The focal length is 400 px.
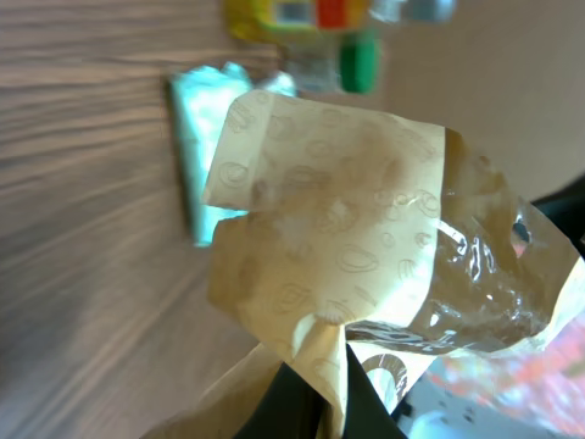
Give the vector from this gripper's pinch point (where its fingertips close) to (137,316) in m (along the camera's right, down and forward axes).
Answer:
(-0.111, 0.033, 0.184)

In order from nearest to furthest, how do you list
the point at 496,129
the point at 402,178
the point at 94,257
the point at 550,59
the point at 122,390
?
the point at 402,178 < the point at 94,257 < the point at 122,390 < the point at 550,59 < the point at 496,129

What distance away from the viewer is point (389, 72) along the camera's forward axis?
0.794 metres

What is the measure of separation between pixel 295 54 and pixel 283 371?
372 mm

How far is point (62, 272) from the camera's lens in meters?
0.223

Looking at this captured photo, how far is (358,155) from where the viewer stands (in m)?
0.087

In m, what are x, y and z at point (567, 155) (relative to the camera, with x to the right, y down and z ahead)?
(0.529, -0.123, 0.726)

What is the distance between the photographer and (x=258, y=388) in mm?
102

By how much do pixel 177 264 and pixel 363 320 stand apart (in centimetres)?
25.6

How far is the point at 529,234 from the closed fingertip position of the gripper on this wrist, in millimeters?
65

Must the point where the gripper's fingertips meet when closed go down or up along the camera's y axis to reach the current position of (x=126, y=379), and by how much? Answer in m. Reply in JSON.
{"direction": "down", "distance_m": 0.077}

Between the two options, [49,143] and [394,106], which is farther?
[394,106]

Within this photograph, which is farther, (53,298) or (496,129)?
(496,129)

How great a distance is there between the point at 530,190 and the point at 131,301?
0.788 meters

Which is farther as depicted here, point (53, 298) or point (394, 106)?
point (394, 106)

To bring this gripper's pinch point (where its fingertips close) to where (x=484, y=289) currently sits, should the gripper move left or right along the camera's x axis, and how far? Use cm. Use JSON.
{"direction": "right", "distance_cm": 4.2}

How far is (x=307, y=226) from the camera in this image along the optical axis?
82 millimetres

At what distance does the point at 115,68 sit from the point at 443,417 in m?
0.426

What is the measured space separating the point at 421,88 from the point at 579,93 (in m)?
0.281

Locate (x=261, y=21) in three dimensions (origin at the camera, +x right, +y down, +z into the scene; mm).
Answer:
(-23, -150, 300)

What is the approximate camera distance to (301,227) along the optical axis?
0.269 feet

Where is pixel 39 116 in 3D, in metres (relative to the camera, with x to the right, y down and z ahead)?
(-0.122, -0.050, 0.198)

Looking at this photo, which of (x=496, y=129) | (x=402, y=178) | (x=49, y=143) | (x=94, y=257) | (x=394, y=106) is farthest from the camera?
(x=394, y=106)

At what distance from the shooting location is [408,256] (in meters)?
0.078

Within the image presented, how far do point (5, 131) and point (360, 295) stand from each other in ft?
0.615

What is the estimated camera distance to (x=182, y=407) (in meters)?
0.345

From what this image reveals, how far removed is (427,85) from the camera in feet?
2.541
